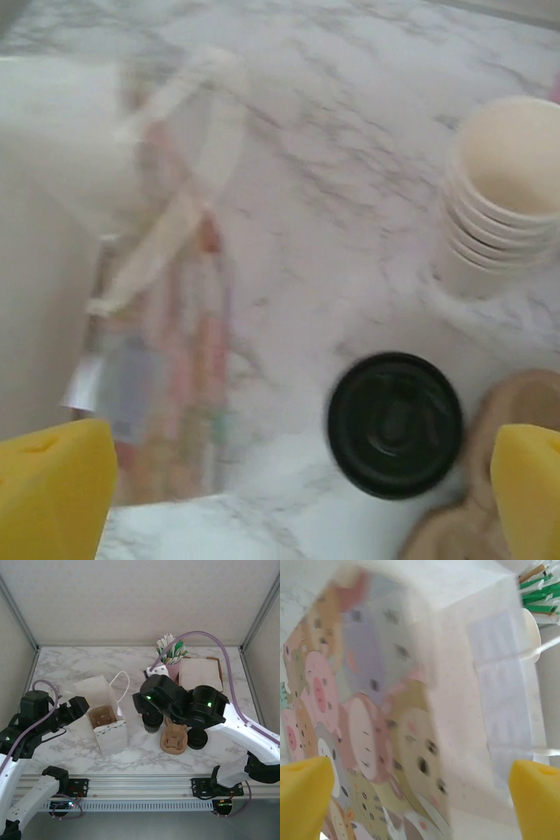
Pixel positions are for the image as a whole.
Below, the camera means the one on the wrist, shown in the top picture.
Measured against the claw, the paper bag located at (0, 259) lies left.
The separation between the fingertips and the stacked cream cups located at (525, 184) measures 27.1 centimetres.
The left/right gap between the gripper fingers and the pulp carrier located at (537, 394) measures 16.5 centimetres right.
